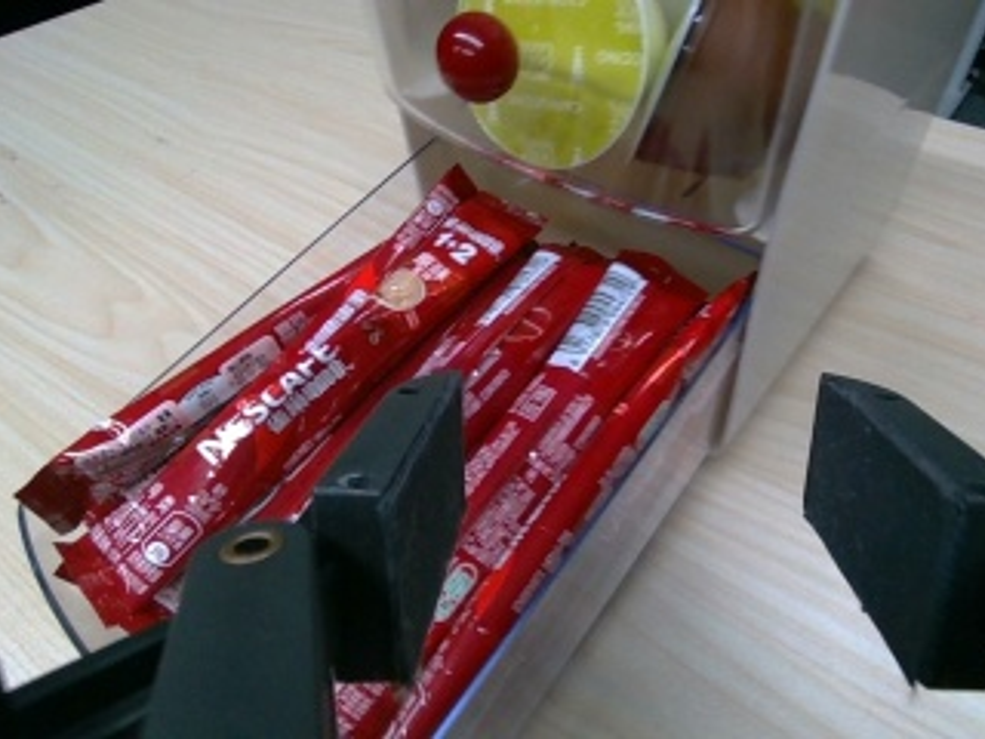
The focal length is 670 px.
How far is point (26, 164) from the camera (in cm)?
36.9
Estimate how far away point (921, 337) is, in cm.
26.9
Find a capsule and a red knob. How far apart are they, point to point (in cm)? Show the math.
Capsule: at (583, 72), depth ≈ 15.0 cm
Red knob: at (475, 56), depth ≈ 13.3 cm
Difference across the image ≈ 2.2 cm
Depth difference = 15.0 − 13.3 = 1.7 cm
Distance = √(difference across the image² + depth difference²) = √(2.2² + 1.7²) = 2.8 cm
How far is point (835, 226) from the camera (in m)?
0.197
